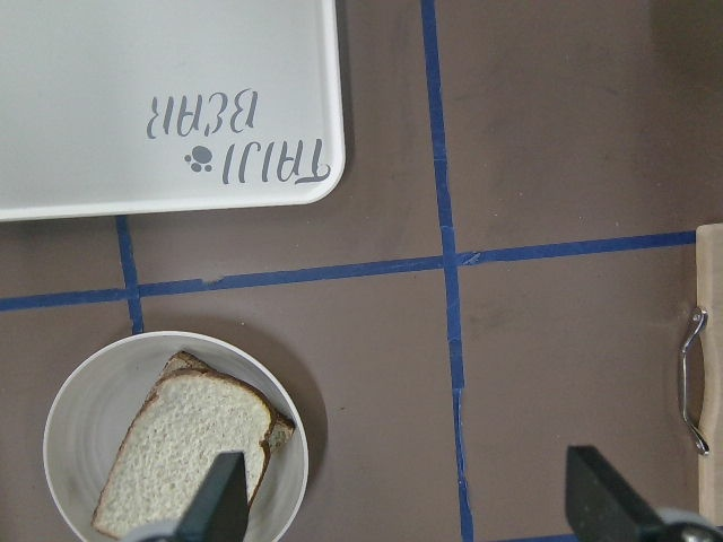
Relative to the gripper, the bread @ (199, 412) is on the left.
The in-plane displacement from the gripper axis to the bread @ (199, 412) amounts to 0.13 meters to the left and 0.07 meters down.
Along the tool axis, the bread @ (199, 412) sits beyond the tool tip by 0.22 meters.
